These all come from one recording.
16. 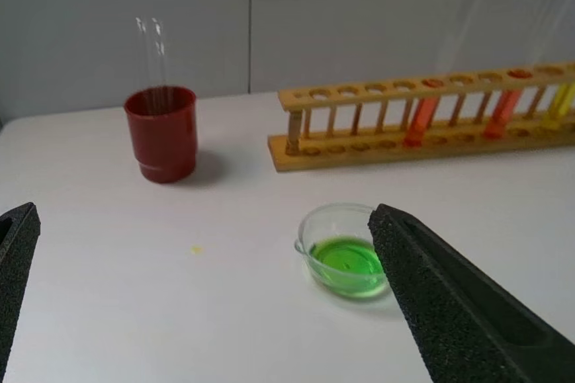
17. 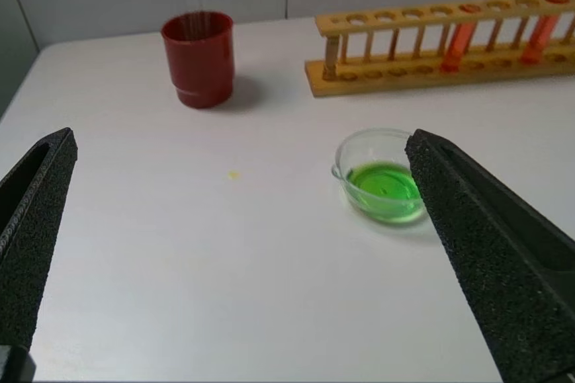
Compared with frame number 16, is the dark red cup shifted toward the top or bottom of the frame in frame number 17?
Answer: top
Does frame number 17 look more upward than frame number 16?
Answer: no
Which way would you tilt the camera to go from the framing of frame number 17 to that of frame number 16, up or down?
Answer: up
